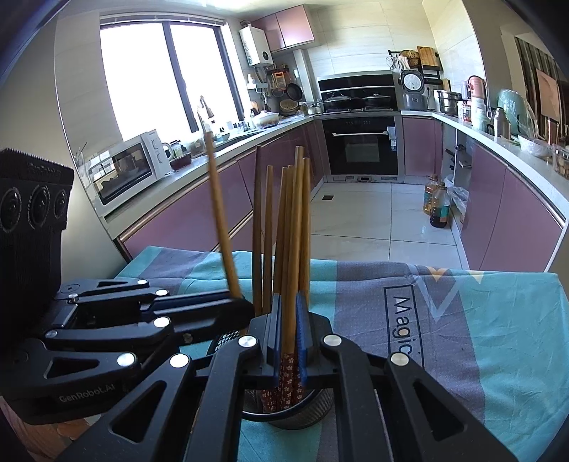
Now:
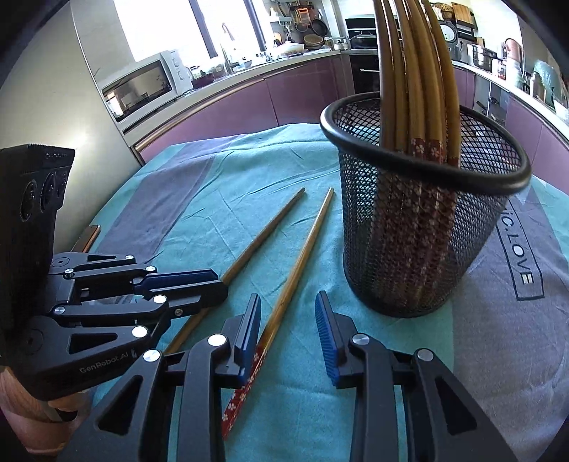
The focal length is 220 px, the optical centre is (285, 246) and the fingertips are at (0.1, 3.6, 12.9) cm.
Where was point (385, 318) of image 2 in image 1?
[273, 428]
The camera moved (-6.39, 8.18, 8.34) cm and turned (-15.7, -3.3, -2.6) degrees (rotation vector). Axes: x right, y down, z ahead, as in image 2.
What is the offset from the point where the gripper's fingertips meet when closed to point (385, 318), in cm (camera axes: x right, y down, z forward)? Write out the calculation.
In image 1: (273, 428)
Lens distortion: too large to triangulate
Depth ~ 11.0 cm
Right of the camera ~ 5.6 cm
Down from the camera ~ 4.1 cm
From the fingertips = (right, down, depth) - fingertips = (5.6, 4.1, 11.0) - (0.1, 3.6, 12.9) = (5.5, 0.5, -1.9) cm
Between the fingers? no
